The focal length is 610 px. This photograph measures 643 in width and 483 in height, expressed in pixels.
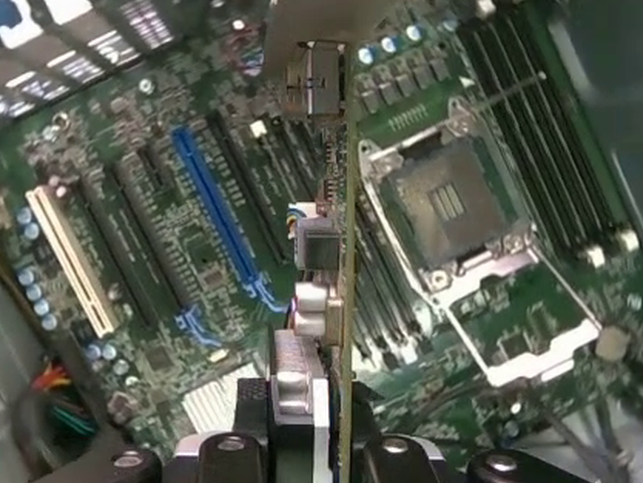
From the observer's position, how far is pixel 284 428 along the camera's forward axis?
11.8 centimetres

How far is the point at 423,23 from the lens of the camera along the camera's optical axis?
331mm

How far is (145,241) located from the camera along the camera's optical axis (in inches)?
12.68

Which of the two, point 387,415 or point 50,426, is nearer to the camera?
point 50,426

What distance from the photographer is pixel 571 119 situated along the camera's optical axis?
34.1cm

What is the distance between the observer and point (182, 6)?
0.976 ft

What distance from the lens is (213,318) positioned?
33.6cm

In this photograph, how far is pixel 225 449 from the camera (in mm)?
104

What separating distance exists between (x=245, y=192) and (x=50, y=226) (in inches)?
4.11

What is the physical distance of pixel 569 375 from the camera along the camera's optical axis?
1.194 feet

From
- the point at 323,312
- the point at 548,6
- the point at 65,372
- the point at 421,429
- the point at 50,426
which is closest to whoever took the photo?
the point at 323,312

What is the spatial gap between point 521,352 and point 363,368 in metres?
0.092

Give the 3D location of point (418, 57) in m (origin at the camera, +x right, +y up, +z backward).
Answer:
(0.053, 0.101, -0.332)

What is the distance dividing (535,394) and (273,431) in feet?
0.925

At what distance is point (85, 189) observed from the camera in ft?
1.025

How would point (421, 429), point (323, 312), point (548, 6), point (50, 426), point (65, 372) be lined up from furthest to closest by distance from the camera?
1. point (421, 429)
2. point (548, 6)
3. point (65, 372)
4. point (50, 426)
5. point (323, 312)

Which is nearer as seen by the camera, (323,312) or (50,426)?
(323,312)

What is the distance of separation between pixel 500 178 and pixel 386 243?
73mm

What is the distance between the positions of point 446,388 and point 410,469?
263 millimetres

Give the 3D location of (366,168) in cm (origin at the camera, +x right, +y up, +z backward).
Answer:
(2.4, 4.0, -33.5)

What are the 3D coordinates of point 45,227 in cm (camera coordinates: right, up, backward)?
(-14.5, 0.7, -30.8)
